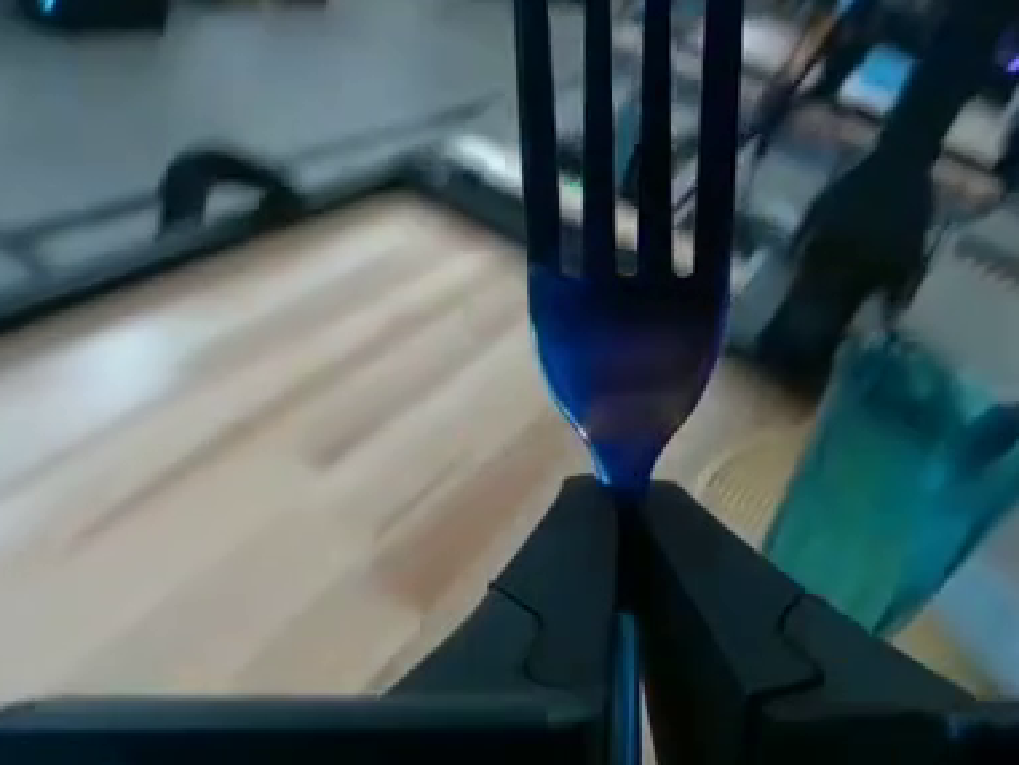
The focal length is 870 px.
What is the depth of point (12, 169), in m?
2.198
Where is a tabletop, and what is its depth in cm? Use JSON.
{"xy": [177, 477], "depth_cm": 42.5}
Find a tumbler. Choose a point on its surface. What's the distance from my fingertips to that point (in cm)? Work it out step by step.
Where the fingertips would meet: pixel (635, 527), depth ≈ 11.0 cm
Tumbler: pixel (897, 477), depth ≈ 33.9 cm
Ahead = object depth - fingertip depth = 33.9 - 11.0 = 22.9 cm
Right of the fingertips ≈ 12.4 cm
Down from the fingertips ≈ 2.1 cm
Straight-line distance = √(ahead² + right² + down²) = √(22.9² + 12.4² + 2.1²) = 26.1 cm
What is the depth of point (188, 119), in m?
2.748
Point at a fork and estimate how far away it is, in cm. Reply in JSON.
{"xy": [621, 290], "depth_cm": 9.8}
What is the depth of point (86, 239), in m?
2.053
